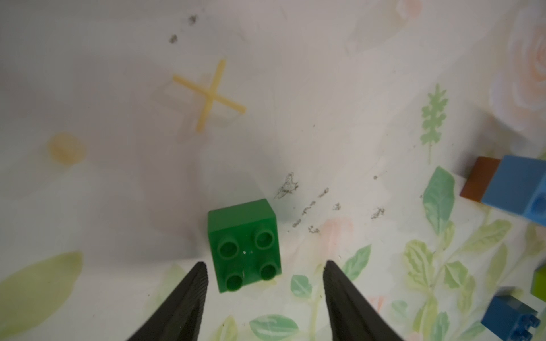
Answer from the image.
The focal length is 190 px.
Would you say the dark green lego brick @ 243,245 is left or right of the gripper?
Left.
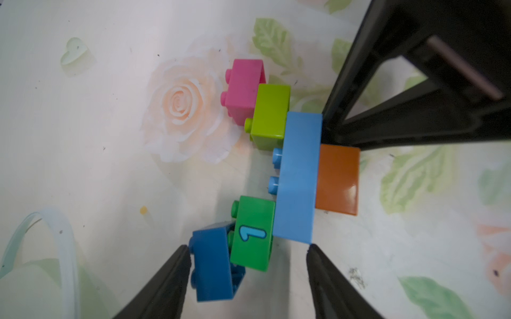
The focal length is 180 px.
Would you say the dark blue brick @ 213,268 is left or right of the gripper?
Left.
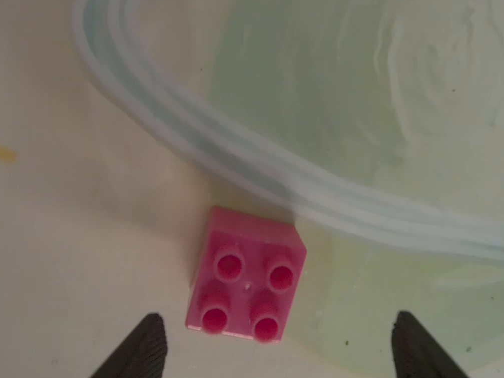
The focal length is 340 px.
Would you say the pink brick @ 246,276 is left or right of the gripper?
Left.
